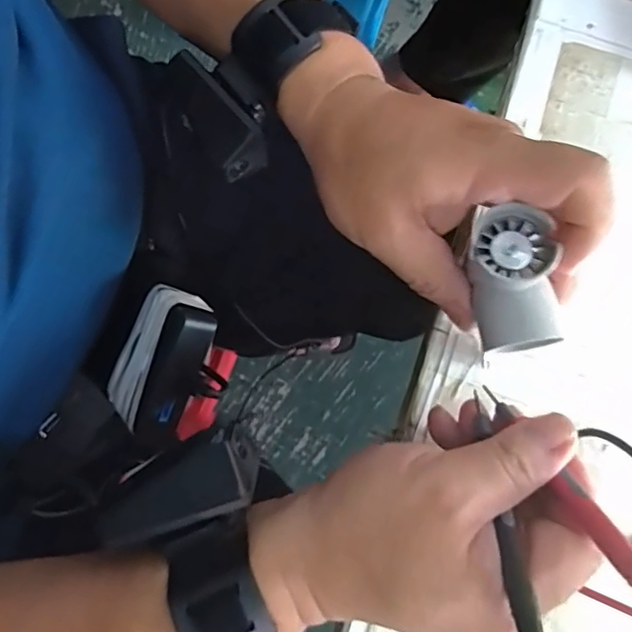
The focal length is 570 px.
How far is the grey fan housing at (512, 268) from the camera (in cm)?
24.2
